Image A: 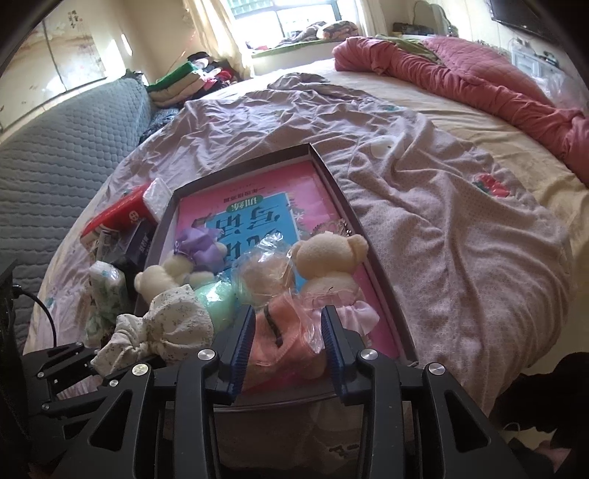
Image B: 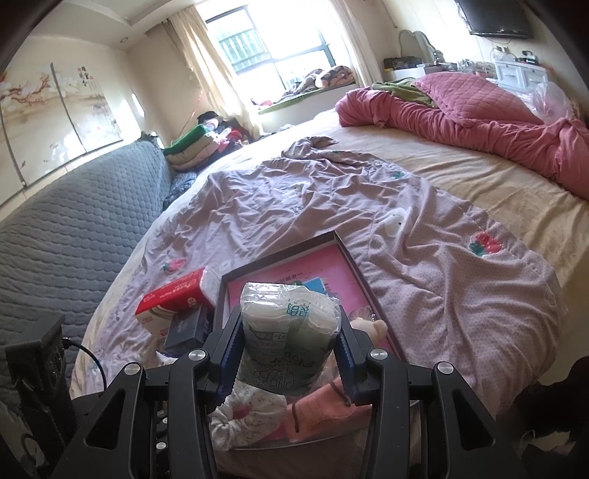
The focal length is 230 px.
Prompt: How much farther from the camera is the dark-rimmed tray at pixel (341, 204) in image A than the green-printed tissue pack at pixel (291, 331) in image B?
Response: 12.7 centimetres

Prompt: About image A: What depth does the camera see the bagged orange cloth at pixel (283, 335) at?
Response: about 12.0 centimetres

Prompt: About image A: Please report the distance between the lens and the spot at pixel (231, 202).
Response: about 30.3 centimetres

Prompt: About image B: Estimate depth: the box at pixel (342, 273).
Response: about 34.9 centimetres

